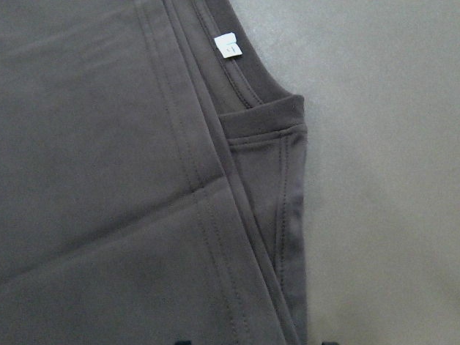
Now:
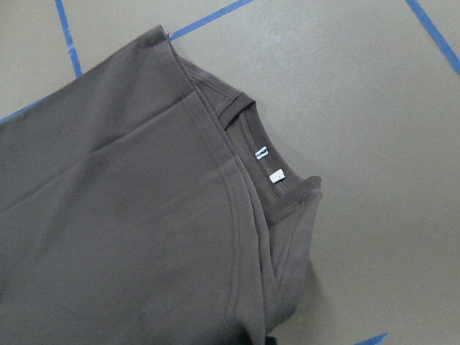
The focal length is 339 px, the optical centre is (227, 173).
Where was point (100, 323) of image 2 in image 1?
out of view
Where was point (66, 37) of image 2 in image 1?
out of view
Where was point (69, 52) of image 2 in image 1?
out of view
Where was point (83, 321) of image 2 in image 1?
out of view
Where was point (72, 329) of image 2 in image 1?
out of view
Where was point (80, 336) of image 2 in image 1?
out of view
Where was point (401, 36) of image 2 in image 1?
out of view
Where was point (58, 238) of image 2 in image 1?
out of view
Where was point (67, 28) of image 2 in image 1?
out of view
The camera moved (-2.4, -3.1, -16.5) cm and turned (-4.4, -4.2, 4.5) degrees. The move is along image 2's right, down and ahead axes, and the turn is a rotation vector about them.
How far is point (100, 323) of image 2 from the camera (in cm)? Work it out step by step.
Match in image 1: out of view, so can't triangulate
Estimated depth ≈ 33.2 cm
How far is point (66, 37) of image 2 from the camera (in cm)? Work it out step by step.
Match in image 1: out of view, so can't triangulate
Estimated depth ≈ 47.0 cm
